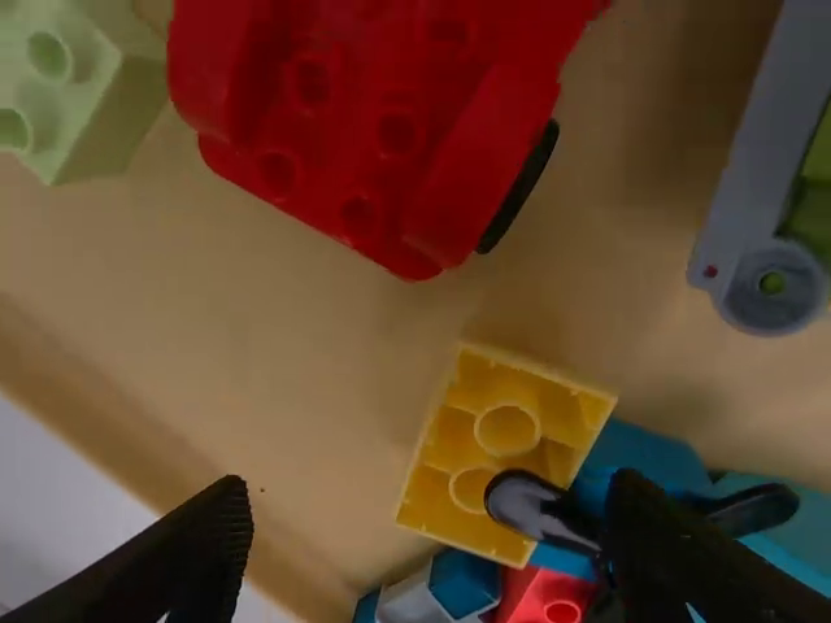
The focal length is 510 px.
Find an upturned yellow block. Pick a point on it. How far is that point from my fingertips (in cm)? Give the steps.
Where the fingertips would meet: pixel (429, 500), depth ≈ 9.5 cm
Upturned yellow block: pixel (442, 474), depth ≈ 11.4 cm
Forward = object depth - fingertip depth = 11.4 - 9.5 = 1.9 cm
Right of the fingertips ≈ 0.3 cm
Down from the fingertips ≈ 0.1 cm
Total distance = √(forward² + right² + down²) = √(1.9² + 0.3² + 0.1²) = 1.9 cm
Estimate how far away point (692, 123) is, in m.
0.10
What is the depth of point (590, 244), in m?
0.11
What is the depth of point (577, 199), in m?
0.11
